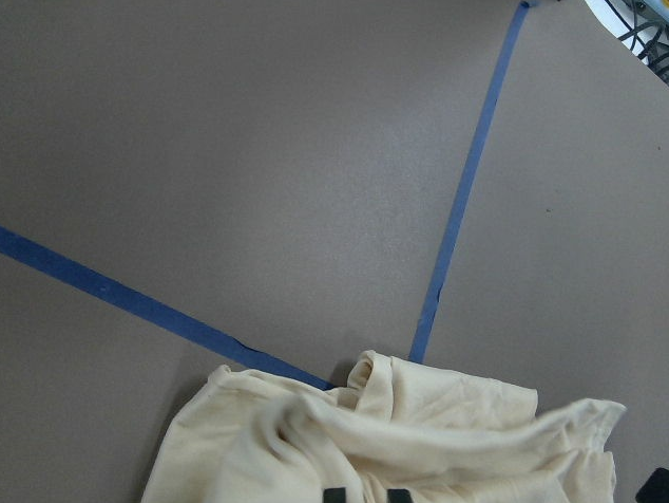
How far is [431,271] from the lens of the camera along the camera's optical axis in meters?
0.303

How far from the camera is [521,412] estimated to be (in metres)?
0.304

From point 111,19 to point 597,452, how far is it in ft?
1.261

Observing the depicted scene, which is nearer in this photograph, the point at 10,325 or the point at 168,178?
the point at 10,325

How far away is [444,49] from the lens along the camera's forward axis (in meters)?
0.349

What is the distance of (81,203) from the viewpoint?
0.224 metres

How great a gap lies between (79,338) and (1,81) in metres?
0.120

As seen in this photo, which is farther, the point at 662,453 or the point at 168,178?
the point at 662,453

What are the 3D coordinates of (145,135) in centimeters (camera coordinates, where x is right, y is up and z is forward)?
(-9.4, 5.7, 24.3)

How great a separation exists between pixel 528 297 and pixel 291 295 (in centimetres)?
17.2

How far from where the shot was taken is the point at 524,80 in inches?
14.97

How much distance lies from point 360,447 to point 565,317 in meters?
0.193

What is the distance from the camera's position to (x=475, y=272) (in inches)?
12.55

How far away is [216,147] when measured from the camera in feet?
0.848

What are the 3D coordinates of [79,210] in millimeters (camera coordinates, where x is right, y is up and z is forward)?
(-115, 18, 222)

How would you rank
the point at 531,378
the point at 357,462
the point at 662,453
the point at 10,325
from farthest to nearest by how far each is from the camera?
the point at 662,453 > the point at 531,378 > the point at 357,462 > the point at 10,325

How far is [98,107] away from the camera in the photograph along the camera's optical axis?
0.236 meters

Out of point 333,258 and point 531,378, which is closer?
point 333,258

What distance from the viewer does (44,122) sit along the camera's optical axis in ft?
0.734

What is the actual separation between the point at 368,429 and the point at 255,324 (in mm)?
75

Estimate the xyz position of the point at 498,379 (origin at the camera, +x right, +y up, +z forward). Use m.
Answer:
(0.103, -0.080, 0.308)

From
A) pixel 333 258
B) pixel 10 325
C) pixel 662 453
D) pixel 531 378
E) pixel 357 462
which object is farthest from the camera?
pixel 662 453

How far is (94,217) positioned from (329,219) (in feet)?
0.395
